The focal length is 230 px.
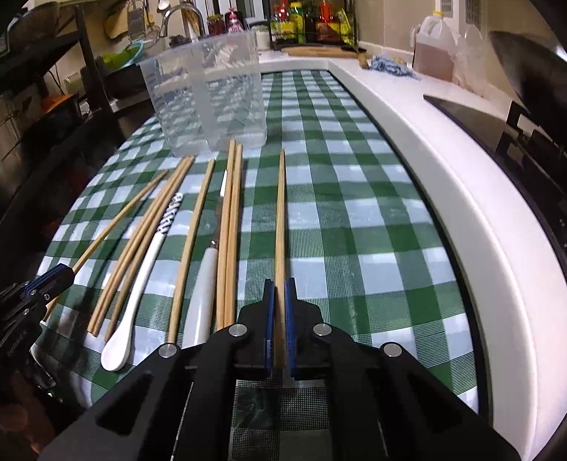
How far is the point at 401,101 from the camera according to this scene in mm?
253

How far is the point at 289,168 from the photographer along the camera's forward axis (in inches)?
9.56

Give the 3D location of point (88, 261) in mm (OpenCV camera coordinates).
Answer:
(-214, 34, 179)

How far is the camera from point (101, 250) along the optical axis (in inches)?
7.37

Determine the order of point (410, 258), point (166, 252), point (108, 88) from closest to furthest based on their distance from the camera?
point (410, 258)
point (166, 252)
point (108, 88)

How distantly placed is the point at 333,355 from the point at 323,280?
0.090 metres

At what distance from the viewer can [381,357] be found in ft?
0.211

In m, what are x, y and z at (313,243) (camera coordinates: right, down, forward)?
(0.023, 0.010, 0.176)

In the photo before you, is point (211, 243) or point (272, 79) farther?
point (272, 79)

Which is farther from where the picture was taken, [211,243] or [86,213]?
[86,213]

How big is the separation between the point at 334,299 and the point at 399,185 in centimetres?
14.4

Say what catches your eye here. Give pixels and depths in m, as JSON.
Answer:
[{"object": "striped handle", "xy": [146, 263], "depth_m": 0.168}, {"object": "white-handled knife", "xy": [205, 285], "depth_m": 0.148}, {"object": "container", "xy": [209, 100], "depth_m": 0.231}, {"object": "green-and-white checked tablecloth", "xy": [353, 230], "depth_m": 0.181}]

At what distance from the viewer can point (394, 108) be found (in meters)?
0.227

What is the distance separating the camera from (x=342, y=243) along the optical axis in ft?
0.571

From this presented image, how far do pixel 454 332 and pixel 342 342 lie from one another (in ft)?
0.377

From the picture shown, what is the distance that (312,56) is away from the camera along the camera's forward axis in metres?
0.577

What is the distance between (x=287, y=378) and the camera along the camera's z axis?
0.114m

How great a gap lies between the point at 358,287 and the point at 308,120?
0.274 metres
